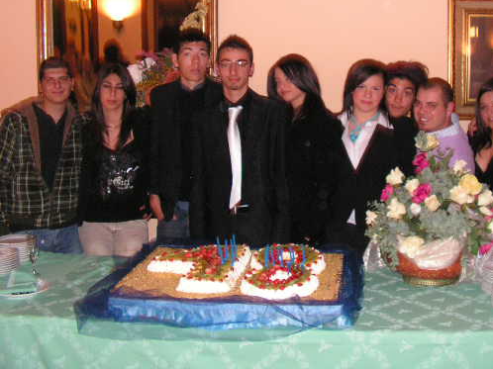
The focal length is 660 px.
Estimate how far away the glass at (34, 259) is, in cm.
272.1
